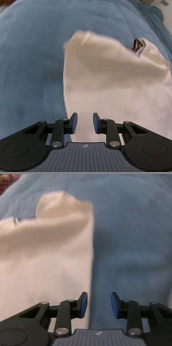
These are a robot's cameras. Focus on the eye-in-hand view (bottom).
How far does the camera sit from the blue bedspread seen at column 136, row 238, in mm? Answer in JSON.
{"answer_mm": 366}

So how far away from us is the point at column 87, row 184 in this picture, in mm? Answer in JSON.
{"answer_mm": 618}

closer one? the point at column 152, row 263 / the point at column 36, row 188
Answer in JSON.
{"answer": "point at column 152, row 263"}

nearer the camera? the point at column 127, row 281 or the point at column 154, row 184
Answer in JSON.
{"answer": "point at column 127, row 281"}

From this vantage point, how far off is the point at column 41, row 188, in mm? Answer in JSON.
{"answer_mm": 704}

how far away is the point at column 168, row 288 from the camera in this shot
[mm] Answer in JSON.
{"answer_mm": 272}

